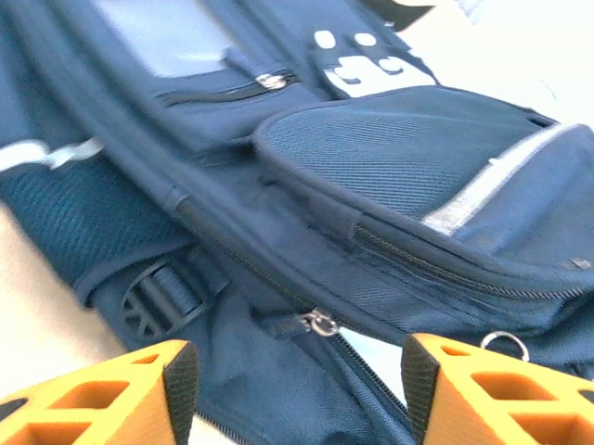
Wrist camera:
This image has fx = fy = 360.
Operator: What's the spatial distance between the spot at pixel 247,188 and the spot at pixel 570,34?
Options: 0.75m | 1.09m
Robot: 0.75m
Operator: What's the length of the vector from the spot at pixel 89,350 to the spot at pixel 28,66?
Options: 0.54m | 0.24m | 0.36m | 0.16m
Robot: 0.16m
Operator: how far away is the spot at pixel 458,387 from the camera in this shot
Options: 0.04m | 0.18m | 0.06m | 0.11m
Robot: 0.06m
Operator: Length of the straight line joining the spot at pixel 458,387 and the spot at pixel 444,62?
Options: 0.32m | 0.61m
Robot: 0.61m
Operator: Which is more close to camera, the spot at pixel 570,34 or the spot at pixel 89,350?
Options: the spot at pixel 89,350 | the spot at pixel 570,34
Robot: the spot at pixel 89,350
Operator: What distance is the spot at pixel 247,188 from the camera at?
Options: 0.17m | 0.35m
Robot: 0.17m
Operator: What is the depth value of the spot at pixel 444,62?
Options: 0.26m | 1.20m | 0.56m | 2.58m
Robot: 0.56m
